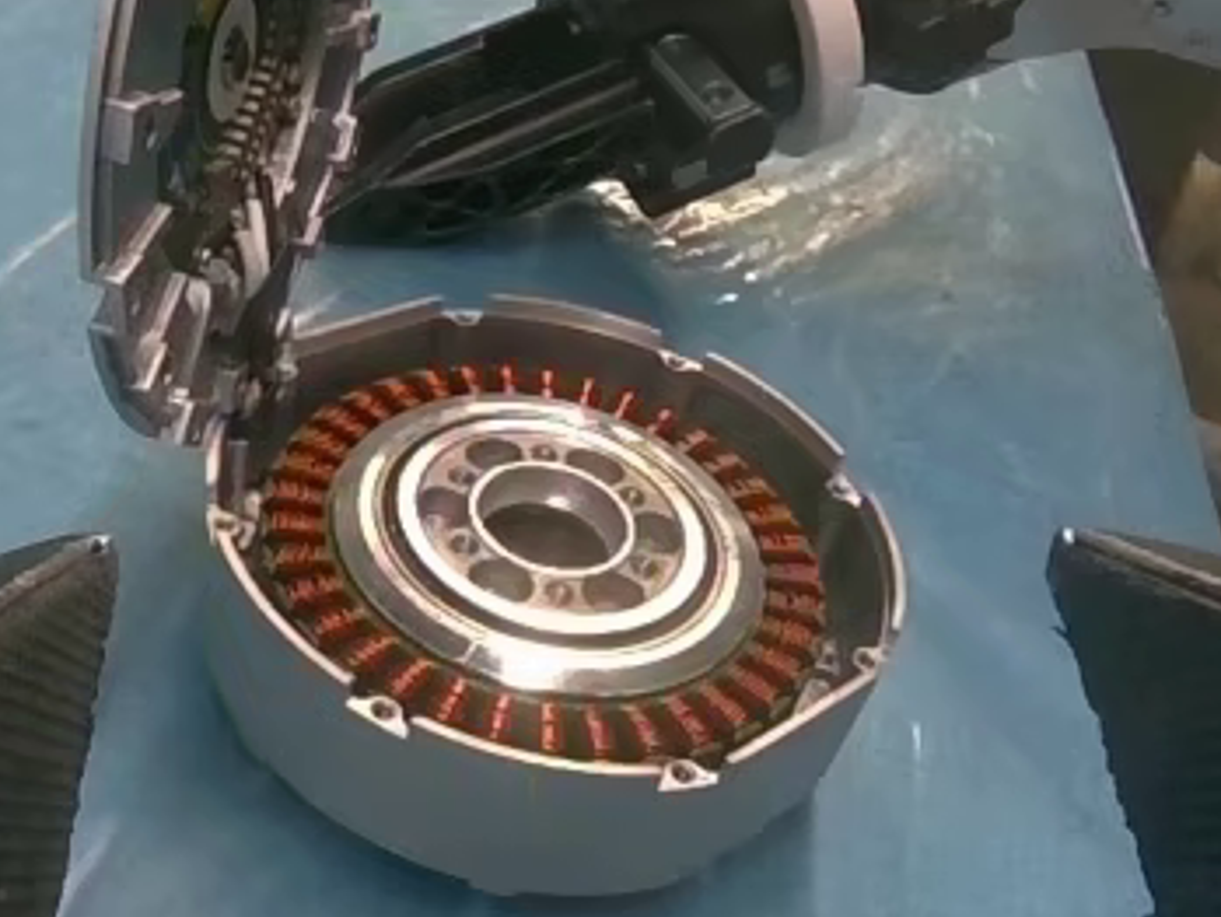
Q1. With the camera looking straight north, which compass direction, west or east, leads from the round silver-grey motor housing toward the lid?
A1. west

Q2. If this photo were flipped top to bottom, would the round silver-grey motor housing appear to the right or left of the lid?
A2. right

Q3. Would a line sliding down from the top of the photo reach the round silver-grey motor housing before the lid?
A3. no

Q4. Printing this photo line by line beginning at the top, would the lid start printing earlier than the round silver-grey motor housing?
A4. yes

